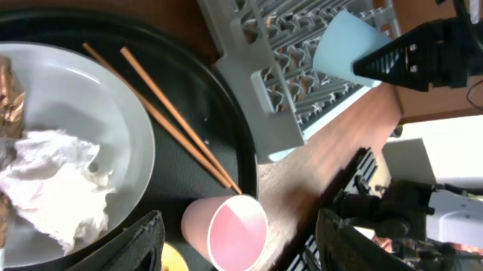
Is the plate at column 81, row 102 more than 10 centimetres from the gripper's fingertips in a straight line? (yes/no)

Yes.

Which side should the gripper move toward to increase its distance from the gold-brown wrapper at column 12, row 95?

Right.

Which way along the left-right axis of the frame is the hand from the pink cup?

Right.

